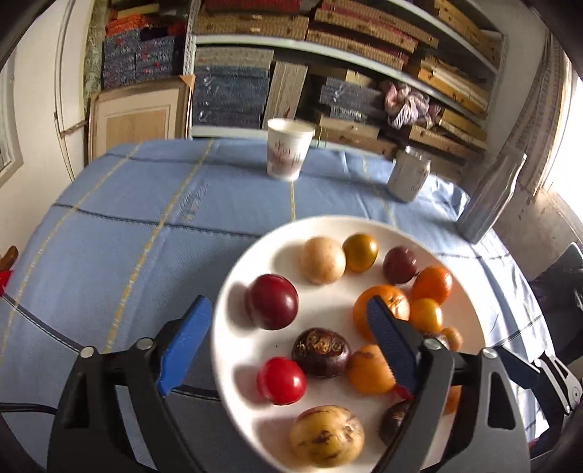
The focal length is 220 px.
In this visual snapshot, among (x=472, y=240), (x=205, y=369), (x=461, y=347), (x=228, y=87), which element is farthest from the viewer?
(x=228, y=87)

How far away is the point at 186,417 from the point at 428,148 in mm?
1473

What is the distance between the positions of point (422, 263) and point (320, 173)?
23.8cm

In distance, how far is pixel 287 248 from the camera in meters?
0.202

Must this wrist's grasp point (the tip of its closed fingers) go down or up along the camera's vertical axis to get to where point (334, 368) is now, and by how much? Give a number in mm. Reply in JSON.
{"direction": "down", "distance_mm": 51}

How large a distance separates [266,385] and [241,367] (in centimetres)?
2.3

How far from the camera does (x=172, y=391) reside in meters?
0.118

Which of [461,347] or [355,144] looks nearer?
[461,347]

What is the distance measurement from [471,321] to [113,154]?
61.9 cm

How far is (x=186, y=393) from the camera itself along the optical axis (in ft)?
0.393

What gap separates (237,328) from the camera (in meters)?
0.142

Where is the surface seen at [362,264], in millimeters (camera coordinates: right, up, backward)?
(71, -23, -205)

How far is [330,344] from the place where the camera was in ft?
0.455

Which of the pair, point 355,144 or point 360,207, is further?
point 355,144

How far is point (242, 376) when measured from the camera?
0.394 ft

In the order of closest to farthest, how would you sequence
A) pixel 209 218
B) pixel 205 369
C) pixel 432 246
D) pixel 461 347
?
1. pixel 205 369
2. pixel 461 347
3. pixel 209 218
4. pixel 432 246

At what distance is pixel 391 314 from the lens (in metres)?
0.089

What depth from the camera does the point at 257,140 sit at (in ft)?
1.403

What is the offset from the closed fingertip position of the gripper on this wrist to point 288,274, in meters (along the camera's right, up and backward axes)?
(0.001, 0.005, -0.067)

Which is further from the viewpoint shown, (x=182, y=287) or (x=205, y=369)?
(x=182, y=287)

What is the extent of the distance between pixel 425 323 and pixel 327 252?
106 mm

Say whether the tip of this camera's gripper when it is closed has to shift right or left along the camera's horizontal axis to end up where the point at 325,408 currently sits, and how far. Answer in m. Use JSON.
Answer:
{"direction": "right", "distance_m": 0.021}

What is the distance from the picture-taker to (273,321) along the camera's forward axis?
14.1 centimetres

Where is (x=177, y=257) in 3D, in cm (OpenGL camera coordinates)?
(-11.0, -1.7, -20.4)

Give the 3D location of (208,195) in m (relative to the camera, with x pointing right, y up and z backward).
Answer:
(-0.106, 0.060, -0.284)

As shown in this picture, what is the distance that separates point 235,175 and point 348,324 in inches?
10.43

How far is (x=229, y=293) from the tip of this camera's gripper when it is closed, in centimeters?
4.5
